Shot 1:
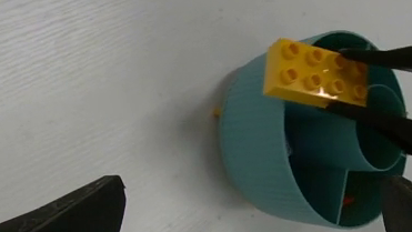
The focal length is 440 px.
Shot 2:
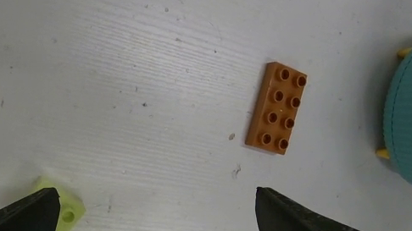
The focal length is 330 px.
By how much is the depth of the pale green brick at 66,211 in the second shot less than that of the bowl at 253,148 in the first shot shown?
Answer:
116 mm.
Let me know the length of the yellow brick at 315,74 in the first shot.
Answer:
65 mm.
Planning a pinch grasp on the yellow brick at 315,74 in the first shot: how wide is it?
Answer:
34 mm.
